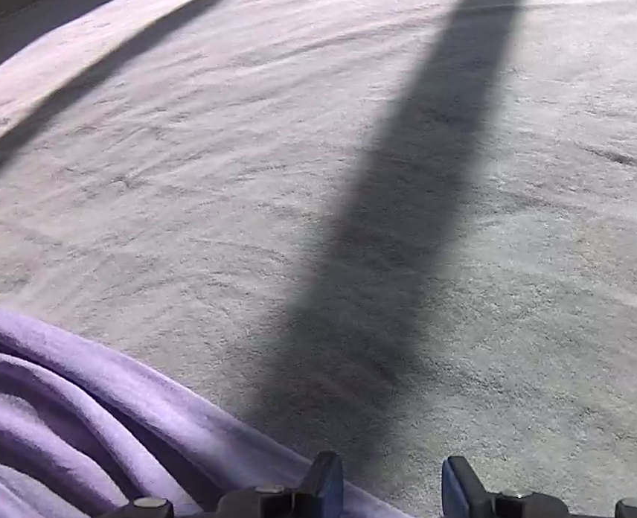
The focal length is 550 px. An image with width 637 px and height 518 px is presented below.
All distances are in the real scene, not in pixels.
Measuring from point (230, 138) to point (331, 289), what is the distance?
162 mm

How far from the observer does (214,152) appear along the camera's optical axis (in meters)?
0.346

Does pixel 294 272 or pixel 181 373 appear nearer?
pixel 181 373

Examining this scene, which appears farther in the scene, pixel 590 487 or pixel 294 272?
pixel 294 272

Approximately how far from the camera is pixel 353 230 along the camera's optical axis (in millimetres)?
268

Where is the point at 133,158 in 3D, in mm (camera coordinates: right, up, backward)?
(-127, 71, -361)

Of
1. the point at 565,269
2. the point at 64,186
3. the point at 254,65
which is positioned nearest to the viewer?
the point at 565,269

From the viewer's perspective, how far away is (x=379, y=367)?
0.677ft

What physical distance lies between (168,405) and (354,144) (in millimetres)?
191

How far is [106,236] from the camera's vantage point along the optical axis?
297 millimetres

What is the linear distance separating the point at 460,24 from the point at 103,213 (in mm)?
359

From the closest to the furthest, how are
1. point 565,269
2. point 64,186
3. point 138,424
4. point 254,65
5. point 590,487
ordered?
point 590,487, point 138,424, point 565,269, point 64,186, point 254,65

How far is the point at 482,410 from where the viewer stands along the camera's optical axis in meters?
0.185

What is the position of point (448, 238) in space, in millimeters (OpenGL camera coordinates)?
(61, 10, -255)

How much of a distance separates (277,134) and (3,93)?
1.384ft

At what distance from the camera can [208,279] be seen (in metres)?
0.256

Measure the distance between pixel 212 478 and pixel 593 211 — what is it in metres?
0.219

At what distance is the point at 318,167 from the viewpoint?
312 millimetres

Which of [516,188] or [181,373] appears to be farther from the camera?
[516,188]

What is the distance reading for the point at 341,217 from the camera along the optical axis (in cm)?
27.6

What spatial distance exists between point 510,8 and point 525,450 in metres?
0.490

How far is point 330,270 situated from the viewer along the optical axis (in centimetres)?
25.0

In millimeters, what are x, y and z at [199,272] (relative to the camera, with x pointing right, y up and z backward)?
(-57, -5, -261)
